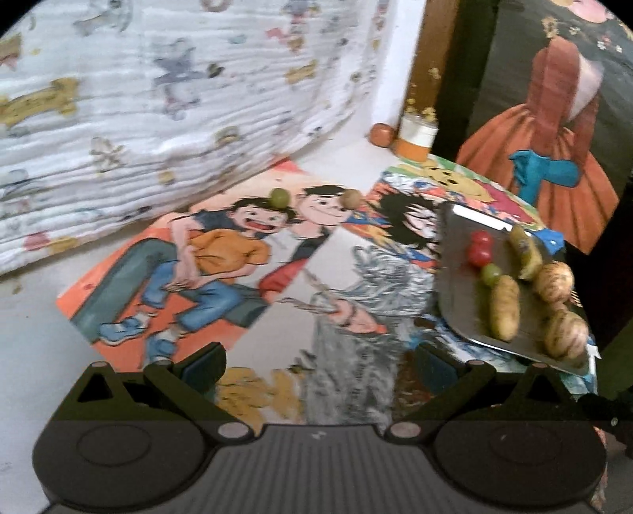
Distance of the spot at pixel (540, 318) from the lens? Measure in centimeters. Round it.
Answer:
I'd estimate 27 cm.
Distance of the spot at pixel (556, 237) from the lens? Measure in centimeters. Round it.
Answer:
I'd estimate 41 cm.
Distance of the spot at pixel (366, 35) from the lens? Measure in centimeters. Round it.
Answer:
I'd estimate 39 cm.
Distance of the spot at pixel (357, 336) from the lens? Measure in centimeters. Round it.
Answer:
I'd estimate 22 cm.
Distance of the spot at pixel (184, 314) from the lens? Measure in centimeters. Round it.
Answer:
I'd estimate 20 cm.
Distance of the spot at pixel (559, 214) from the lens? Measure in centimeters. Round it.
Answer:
I'd estimate 71 cm.
